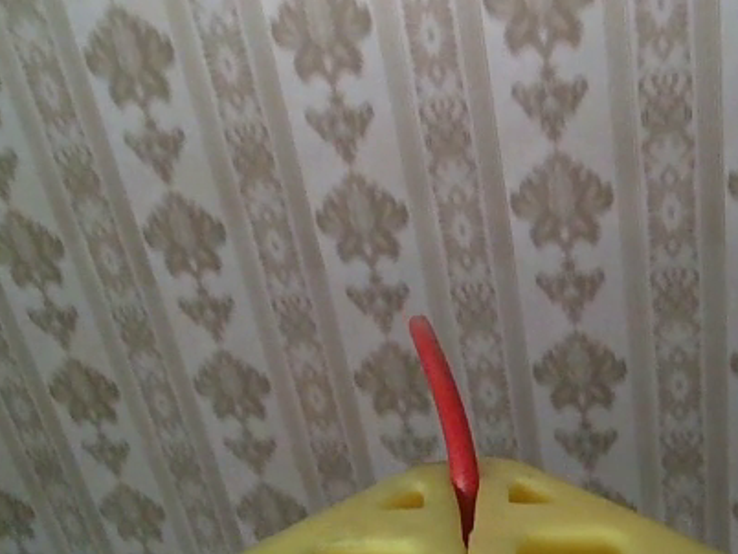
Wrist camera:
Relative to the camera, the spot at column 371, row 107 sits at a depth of 0.474 m.
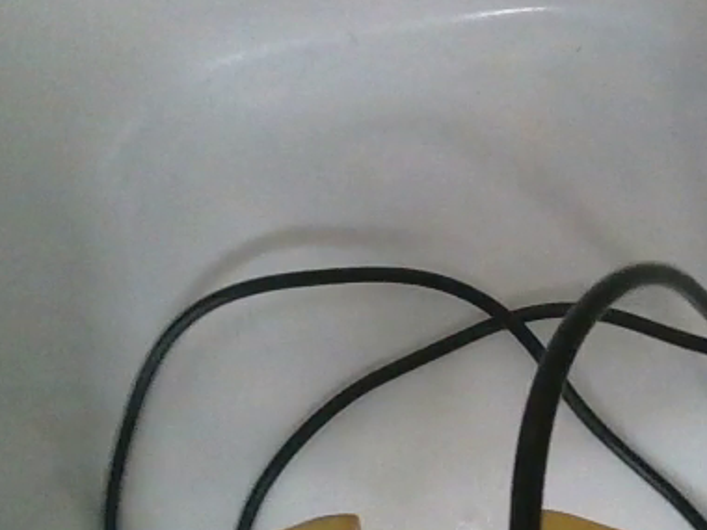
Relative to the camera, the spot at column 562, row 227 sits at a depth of 0.151 m.
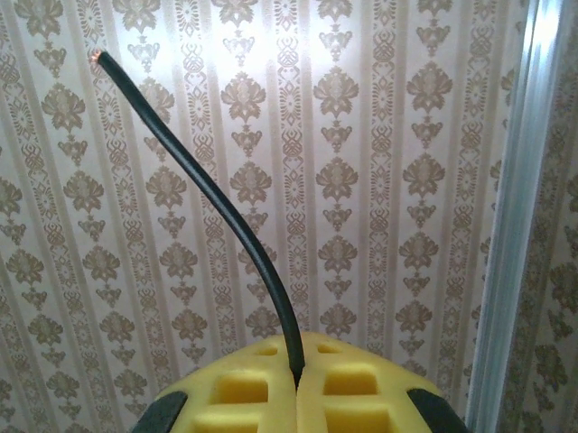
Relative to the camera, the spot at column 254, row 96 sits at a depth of 0.537 m.
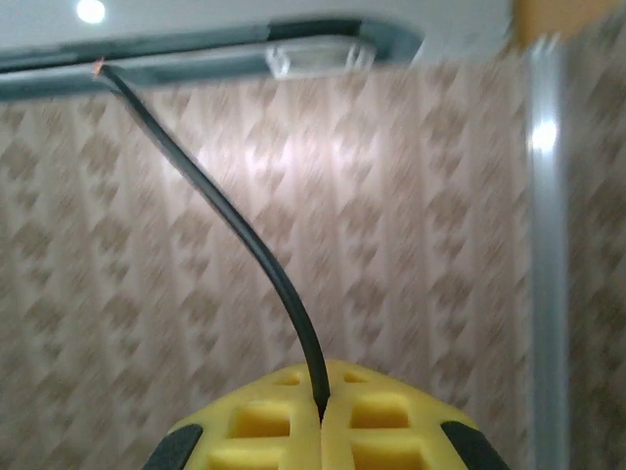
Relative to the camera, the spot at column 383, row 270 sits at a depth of 0.630 m.
